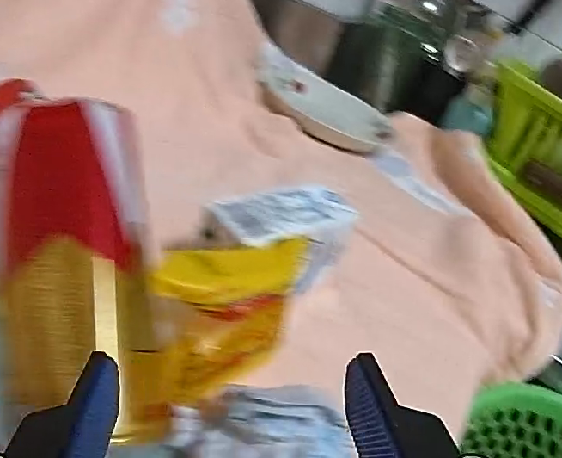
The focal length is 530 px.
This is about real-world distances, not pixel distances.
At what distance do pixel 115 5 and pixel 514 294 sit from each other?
0.486 m

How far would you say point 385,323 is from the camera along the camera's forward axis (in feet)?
1.242

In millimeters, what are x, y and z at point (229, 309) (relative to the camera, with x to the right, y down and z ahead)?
(-23, 36, 233)

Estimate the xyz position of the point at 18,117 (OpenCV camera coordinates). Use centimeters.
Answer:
(-10.8, -4.7, 19.7)

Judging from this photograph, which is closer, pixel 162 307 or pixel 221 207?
pixel 162 307

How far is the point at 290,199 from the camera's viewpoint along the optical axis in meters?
0.341

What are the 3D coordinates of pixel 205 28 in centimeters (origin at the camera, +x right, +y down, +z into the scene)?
(-7.8, -21.6, 54.1)

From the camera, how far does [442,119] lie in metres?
0.769

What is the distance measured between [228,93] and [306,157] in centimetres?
11.0

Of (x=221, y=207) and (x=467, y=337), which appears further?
(x=467, y=337)

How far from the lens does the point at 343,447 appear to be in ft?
0.730

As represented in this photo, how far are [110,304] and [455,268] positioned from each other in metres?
0.350

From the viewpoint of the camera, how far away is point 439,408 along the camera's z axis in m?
0.327

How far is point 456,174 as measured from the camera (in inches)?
25.30

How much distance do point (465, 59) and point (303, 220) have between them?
0.538m

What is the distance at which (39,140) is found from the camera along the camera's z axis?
0.191m

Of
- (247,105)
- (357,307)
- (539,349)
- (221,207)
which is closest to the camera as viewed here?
(221,207)

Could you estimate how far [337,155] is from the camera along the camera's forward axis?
59.2cm

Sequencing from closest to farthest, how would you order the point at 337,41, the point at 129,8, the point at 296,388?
the point at 296,388 < the point at 129,8 < the point at 337,41

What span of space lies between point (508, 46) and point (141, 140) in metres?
0.564

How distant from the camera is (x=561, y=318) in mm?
492

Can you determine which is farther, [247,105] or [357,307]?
[247,105]

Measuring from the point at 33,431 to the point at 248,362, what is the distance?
190 millimetres
